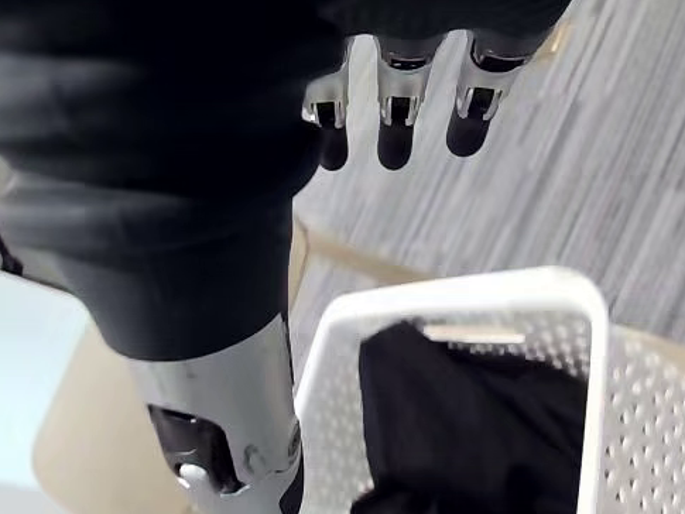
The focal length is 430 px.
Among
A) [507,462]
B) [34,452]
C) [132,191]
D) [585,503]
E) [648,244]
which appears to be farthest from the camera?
[648,244]

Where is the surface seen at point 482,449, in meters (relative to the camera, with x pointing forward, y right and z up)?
(0.260, 0.084, -0.117)

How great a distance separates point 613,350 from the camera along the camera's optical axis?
20.1 cm

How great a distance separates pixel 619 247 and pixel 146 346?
87.0 cm

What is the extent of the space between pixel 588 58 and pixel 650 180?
41.1 cm

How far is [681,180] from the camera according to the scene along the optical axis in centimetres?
70.8

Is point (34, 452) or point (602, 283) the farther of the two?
point (602, 283)

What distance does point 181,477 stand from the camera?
0.075m

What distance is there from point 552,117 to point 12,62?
116.7cm

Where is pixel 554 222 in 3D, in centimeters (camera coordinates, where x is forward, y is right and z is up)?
(91.2, 44.9, 7.4)

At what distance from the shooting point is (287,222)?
0.064 m

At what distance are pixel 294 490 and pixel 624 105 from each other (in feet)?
3.370

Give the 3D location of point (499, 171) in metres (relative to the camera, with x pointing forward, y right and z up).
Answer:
(1.140, 0.415, 0.227)

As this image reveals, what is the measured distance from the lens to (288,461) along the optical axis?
0.270 ft

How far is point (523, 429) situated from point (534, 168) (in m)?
0.896

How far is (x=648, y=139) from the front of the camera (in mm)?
789

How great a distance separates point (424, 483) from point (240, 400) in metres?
0.254

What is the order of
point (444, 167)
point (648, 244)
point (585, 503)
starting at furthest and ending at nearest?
point (444, 167)
point (648, 244)
point (585, 503)

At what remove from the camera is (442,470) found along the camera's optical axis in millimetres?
271

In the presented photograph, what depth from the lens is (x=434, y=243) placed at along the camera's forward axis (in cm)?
128.0

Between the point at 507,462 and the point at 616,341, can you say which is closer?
the point at 616,341

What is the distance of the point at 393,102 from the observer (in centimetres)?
15.0

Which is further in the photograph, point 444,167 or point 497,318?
point 444,167
